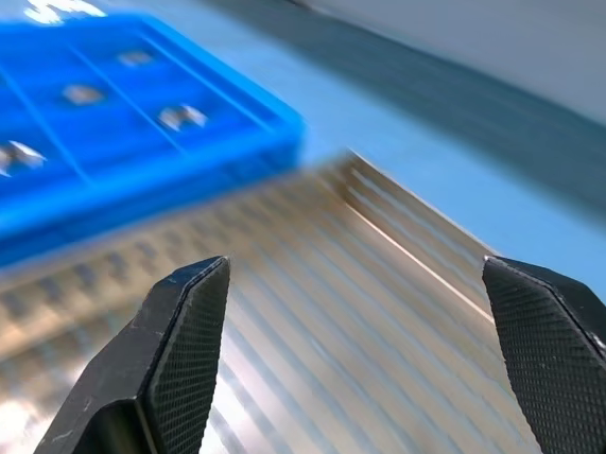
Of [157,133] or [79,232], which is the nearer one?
[79,232]

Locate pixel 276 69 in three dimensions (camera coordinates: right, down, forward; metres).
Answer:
(-0.029, -0.173, 0.457)

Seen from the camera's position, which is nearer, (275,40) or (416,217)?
(416,217)

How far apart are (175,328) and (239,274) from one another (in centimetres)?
17.5

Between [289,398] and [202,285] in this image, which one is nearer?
[202,285]

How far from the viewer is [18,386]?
17.8 cm

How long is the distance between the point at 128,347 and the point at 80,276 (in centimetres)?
14.9

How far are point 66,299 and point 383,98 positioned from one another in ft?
1.16

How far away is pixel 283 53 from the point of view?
497 millimetres

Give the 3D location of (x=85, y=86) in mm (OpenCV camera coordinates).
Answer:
(-165, -107, 316)

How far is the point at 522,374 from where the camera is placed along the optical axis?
0.08 meters

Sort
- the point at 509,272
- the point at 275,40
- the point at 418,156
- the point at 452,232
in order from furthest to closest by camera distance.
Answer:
1. the point at 275,40
2. the point at 418,156
3. the point at 452,232
4. the point at 509,272

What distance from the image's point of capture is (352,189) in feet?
0.96

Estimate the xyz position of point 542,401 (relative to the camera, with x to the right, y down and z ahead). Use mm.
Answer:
(44, 32, 76)

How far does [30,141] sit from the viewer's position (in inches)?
10.17

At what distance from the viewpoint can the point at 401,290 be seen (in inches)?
9.78

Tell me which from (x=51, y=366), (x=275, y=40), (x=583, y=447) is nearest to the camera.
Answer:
(x=583, y=447)

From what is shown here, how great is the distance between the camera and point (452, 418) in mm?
192

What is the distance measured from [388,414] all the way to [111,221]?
15.7 centimetres

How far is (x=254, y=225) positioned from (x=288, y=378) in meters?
0.09

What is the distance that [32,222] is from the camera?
0.17 metres

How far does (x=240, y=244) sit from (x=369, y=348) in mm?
95

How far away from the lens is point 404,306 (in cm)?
24.0
